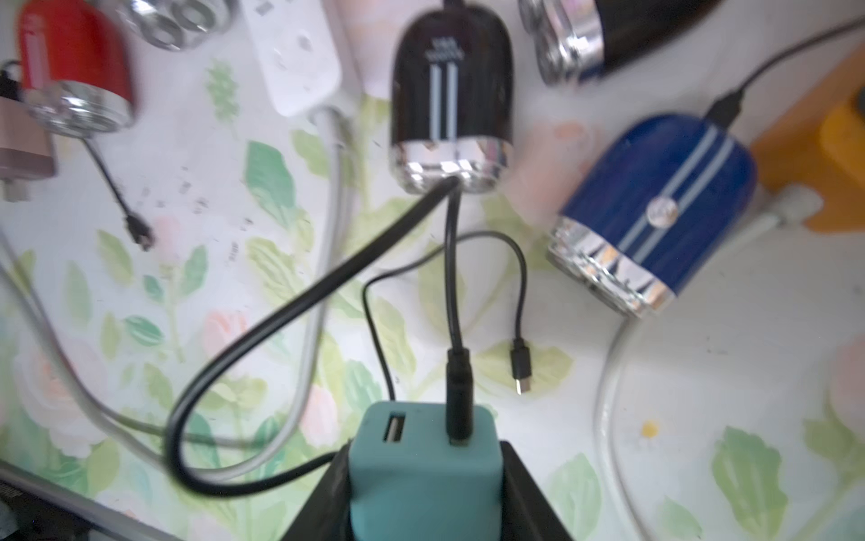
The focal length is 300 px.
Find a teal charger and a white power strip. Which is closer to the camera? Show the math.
Teal charger: at (425, 485), depth ≈ 7.4 cm
White power strip: at (295, 29), depth ≈ 14.5 cm
Depths: 7.4 < 14.5
Closer: teal charger
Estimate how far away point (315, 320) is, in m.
0.185
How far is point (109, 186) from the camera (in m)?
0.213
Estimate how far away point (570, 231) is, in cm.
12.1
